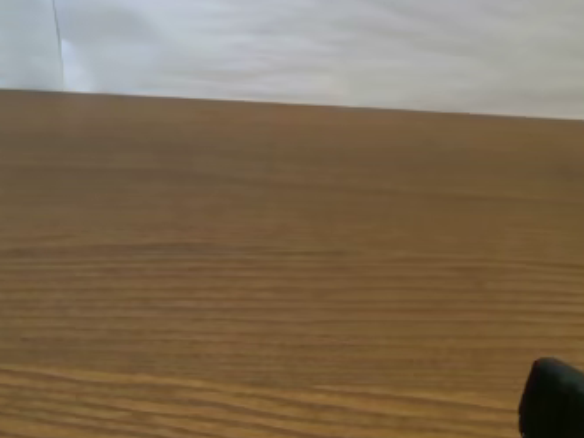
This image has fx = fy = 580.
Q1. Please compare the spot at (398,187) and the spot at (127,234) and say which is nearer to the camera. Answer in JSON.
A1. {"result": "spot at (127,234)"}

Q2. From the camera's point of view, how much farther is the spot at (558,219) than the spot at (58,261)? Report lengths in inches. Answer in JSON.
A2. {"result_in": 3.7}

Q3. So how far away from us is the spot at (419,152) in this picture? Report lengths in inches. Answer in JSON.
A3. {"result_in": 22.0}

